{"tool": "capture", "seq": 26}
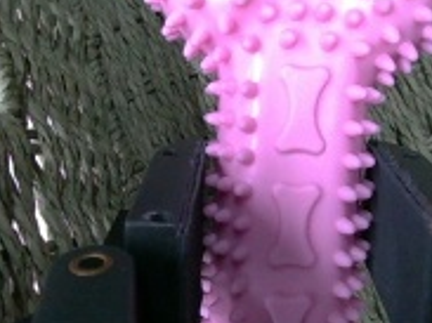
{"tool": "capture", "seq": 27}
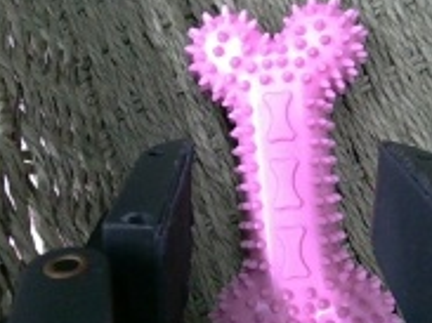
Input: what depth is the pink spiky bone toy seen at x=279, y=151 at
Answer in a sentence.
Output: The photo places the pink spiky bone toy seen at x=279, y=151 at a depth of 15.5 centimetres.
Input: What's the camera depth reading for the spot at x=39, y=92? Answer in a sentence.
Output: The camera sees the spot at x=39, y=92 at a depth of 15.3 centimetres.
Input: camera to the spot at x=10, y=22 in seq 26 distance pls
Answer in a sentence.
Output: In camera coordinates, the spot at x=10, y=22 in seq 26 has a depth of 13.3 centimetres.
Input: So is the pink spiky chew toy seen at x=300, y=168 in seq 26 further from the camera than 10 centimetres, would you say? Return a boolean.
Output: false
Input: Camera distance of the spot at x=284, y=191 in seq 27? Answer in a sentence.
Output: The distance from the camera to the spot at x=284, y=191 in seq 27 is 15.1 centimetres.
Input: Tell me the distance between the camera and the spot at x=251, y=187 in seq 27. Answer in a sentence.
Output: The camera's distance to the spot at x=251, y=187 in seq 27 comes out to 16.0 centimetres.
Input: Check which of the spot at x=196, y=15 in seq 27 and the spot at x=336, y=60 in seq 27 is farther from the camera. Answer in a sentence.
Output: From the camera's viewpoint, the farther of the spot at x=196, y=15 in seq 27 and the spot at x=336, y=60 in seq 27 is the spot at x=196, y=15 in seq 27.
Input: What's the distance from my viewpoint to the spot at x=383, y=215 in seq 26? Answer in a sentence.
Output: By my estimate, the spot at x=383, y=215 in seq 26 is 8.5 centimetres from the camera.
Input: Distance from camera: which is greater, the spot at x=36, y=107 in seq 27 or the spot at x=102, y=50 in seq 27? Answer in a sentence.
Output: From the camera's viewpoint, the farther of the spot at x=36, y=107 in seq 27 and the spot at x=102, y=50 in seq 27 is the spot at x=102, y=50 in seq 27.
